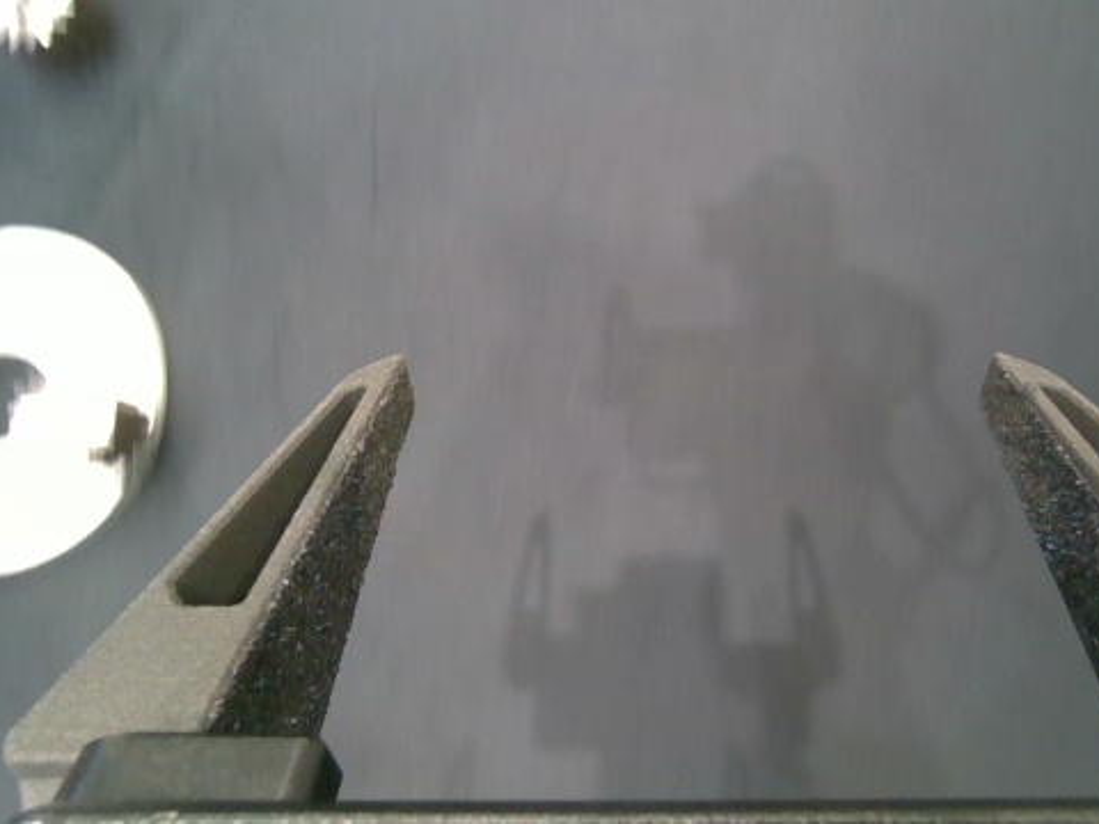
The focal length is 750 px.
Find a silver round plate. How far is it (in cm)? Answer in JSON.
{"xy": [26, 351], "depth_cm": 31.9}
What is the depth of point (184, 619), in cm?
7.5
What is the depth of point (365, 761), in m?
0.29
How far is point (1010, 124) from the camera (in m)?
0.34
